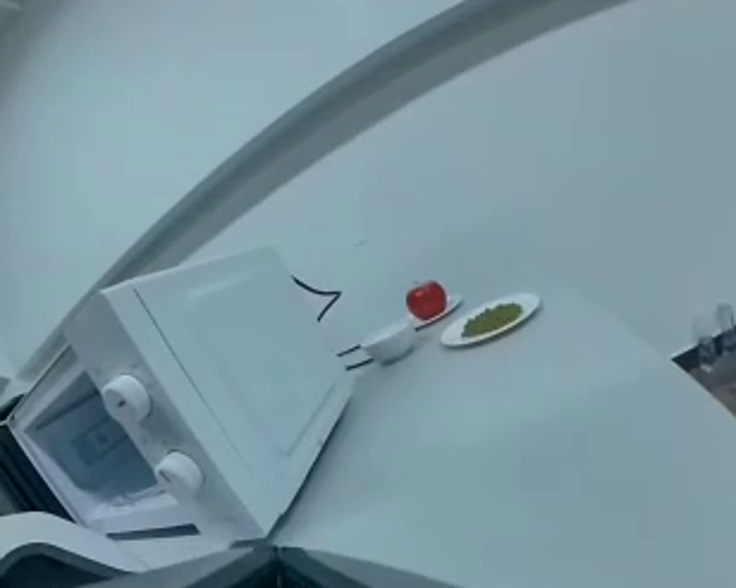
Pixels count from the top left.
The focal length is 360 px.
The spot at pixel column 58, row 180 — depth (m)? 1.382 metres
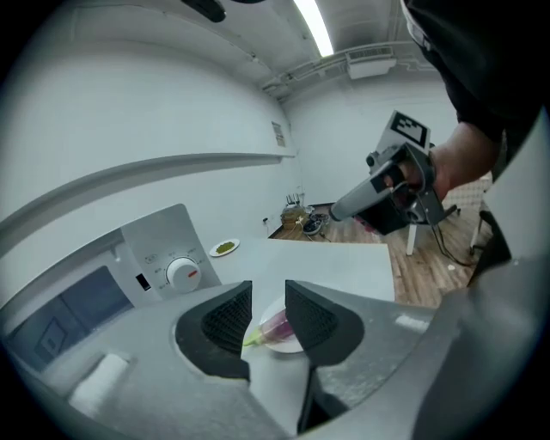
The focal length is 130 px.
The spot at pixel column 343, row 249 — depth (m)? 0.370 metres
